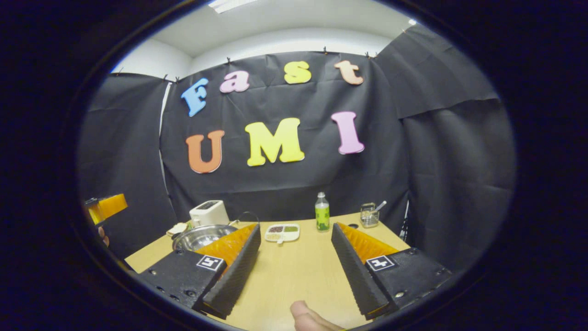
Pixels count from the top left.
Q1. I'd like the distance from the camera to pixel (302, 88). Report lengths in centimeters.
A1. 89.5 centimeters

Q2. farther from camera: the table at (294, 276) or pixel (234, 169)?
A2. Pixel (234, 169)

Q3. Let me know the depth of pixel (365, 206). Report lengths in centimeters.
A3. 63.7 centimeters

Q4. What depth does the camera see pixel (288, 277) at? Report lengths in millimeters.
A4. 342 millimeters

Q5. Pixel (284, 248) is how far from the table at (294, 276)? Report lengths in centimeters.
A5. 18.1 centimeters

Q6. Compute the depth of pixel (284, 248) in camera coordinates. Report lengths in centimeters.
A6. 52.3 centimeters

